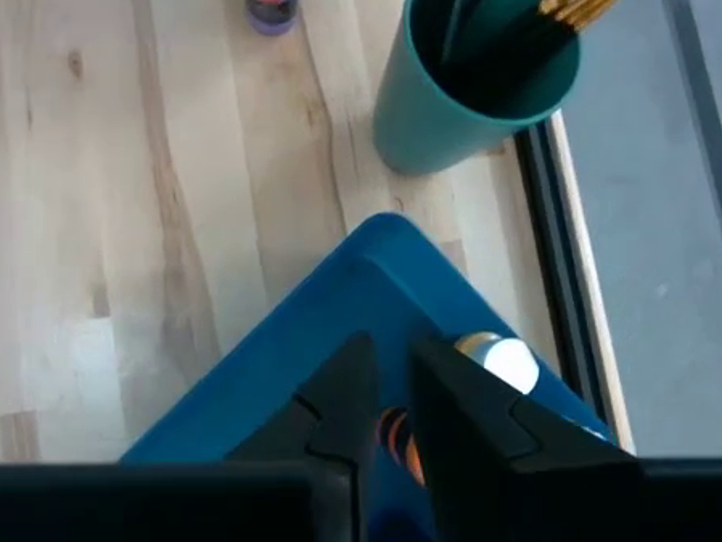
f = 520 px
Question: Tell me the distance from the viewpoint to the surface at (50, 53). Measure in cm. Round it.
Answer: 31 cm.

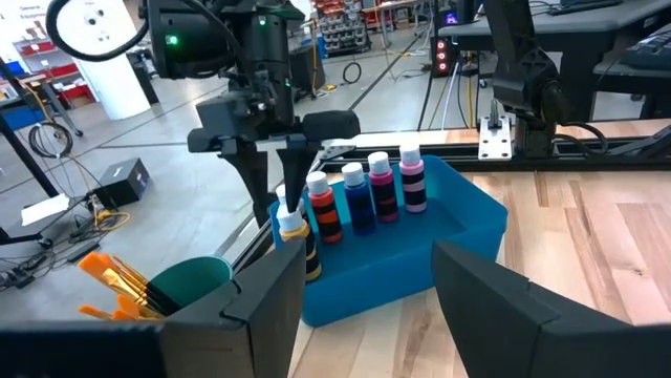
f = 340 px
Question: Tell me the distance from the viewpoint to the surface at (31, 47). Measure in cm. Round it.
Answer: 468 cm.

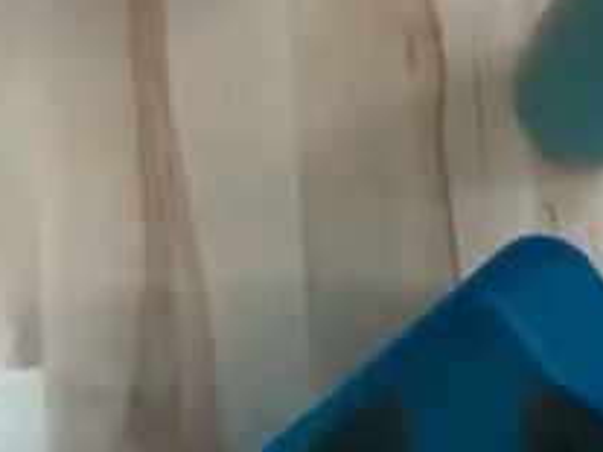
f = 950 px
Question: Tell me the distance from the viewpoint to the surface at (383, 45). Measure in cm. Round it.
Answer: 36 cm.

